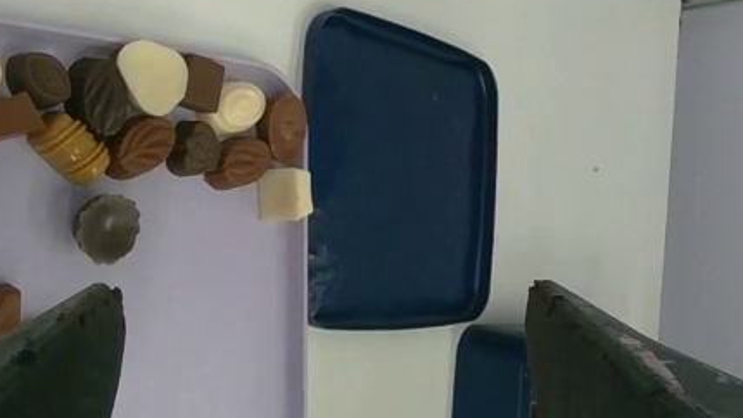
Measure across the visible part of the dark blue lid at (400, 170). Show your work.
Physical size ~ 19.1 cm
Edges: (400, 26), (400, 327)
Size in pixels = 327 - 26 = 301 px
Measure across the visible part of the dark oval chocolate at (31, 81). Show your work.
Physical size ~ 2.4 cm
Edges: (6, 81), (69, 81)
Size in pixels = 69 - 6 = 63 px
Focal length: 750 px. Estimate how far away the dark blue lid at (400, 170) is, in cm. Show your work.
Distance from the camera = focal length * physical size / size in pixels = 750 * 19.1 / 301 = 47.6 cm
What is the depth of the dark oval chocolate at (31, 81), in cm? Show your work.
Distance from the camera = focal length * physical size / size in pixels = 750 * 2.4 / 63 = 28.6 cm
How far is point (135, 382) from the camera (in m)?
0.340
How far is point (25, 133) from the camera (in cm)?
29.2
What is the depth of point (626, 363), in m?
0.098
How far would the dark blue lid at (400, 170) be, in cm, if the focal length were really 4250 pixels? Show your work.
Distance from the camera = focal length * physical size / size in pixels = 4250 * 19.1 / 301 = 269.7 cm
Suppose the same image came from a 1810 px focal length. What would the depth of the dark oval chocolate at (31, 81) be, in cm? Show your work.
Distance from the camera = focal length * physical size / size in pixels = 1810 * 2.4 / 63 = 69.0 cm
